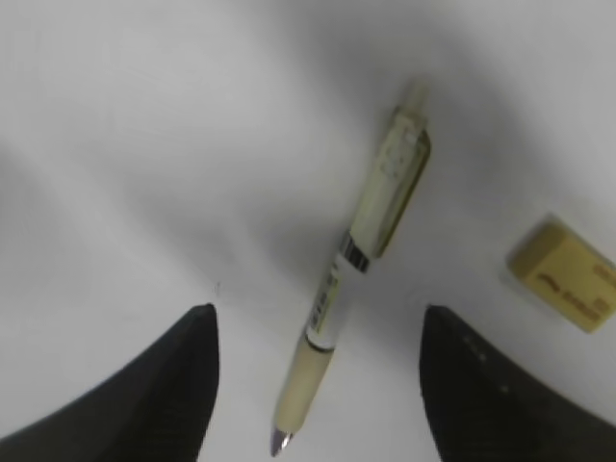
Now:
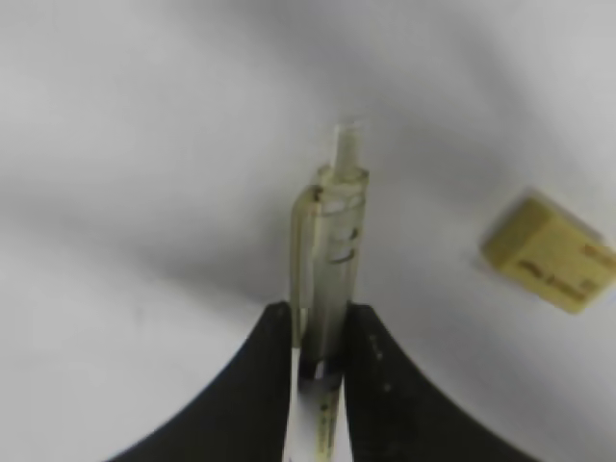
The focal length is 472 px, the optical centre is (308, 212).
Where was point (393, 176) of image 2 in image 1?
[437, 194]
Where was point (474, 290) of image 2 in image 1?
[500, 301]
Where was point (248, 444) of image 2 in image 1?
on the gripper
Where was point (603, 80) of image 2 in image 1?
[610, 130]
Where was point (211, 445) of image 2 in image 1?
on the gripper
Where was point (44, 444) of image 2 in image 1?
hidden
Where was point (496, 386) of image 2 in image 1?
hidden
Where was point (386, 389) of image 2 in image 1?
on the gripper
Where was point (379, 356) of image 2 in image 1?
on the gripper
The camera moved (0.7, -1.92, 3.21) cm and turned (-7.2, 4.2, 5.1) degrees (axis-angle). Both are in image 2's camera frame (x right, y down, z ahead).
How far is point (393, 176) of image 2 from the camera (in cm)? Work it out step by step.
In image 1: (437, 194)
Lens distortion: small
Without the rotation = (437, 194) rotated by (7.2, -4.2, -5.1) degrees = (397, 125)
Shift in y = 125 − 176 = -51 px
Pixels from centre = 125 − 212 = -87 px
Depth = (focal length × move down − pixels from centre × move ahead) / shift = (472 × (-1.92) − (-87) × 3.21) / (-51) = (-906.24 − (-279.27)) / (-51) = -626.97 / (-51) = 12.3 cm
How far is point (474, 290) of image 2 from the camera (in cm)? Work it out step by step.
In image 1: (500, 301)
Lens distortion: small
Without the rotation = (500, 301) rotated by (7.2, -4.2, -5.1) degrees = (463, 224)
Shift in y = 224 − 290 = -66 px
Pixels from centre = 224 − 212 = 12 px
Depth = (focal length × move down − pixels from centre × move ahead) / shift = (472 × (-1.92) − 12 × 3.21) / (-66) = (-906.24 − 38.52) / (-66) = -944.76 / (-66) = 14.3 cm
